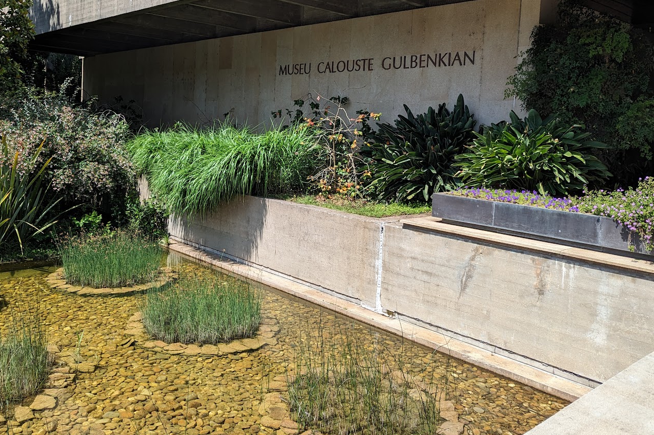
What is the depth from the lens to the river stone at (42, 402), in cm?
346.1
